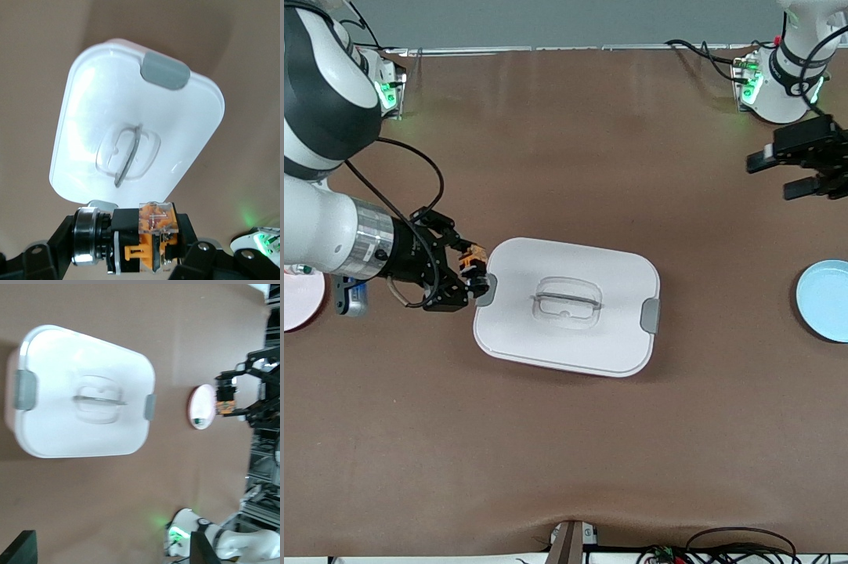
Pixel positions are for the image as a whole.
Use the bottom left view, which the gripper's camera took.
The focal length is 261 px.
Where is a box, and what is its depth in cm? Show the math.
Position in the image: (61, 424)
Edges: (77, 456), (82, 333)
Apparent size = sqrt((82 - 77)**2 + (456 - 333)**2) = 123 px
Real size ~ 23.8 cm
Depth = focal length * real size / apparent size = 261 * 23.8 / 123 = 50.5 cm
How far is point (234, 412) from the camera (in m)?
0.484
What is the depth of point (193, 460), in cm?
112.0
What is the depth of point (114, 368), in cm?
55.1
